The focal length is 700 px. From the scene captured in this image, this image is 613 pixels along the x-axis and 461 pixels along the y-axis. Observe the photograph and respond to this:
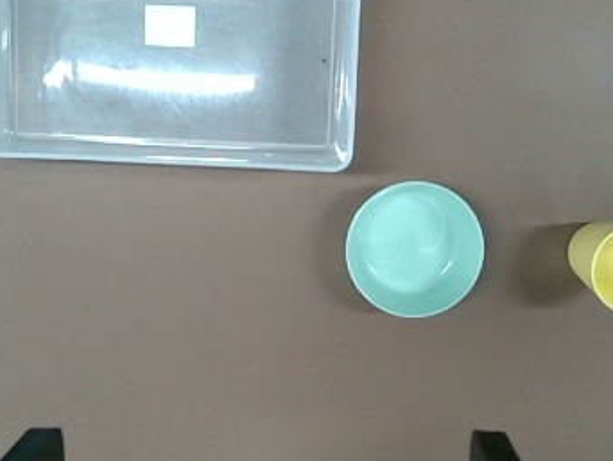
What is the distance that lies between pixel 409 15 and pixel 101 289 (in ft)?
1.253

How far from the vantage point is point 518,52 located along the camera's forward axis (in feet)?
2.046

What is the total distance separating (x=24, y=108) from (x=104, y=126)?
75 millimetres

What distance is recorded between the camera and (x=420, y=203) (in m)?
0.643

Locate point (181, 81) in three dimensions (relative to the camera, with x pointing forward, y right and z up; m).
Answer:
(0.628, -0.113, 0.135)

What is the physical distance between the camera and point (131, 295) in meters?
0.659

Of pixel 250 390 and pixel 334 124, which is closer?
pixel 334 124

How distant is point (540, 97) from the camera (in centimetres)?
63.0

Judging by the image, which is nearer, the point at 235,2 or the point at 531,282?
the point at 235,2

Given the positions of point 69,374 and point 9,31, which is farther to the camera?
point 69,374

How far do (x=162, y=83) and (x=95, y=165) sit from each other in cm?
9.8

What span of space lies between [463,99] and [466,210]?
0.102 meters

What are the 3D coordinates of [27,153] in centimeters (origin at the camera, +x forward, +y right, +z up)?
(55.2, -22.2, 6.2)

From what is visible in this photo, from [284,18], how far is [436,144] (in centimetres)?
17.9

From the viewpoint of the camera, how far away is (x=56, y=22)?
2.034 feet

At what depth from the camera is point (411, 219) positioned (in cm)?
64.7

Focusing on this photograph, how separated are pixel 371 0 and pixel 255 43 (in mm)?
111

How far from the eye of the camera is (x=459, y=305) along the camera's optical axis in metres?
0.660

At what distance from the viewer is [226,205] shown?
0.646 meters

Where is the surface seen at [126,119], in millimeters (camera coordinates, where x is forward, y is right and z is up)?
(633, -165, 102)

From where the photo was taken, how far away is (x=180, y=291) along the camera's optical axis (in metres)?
0.659
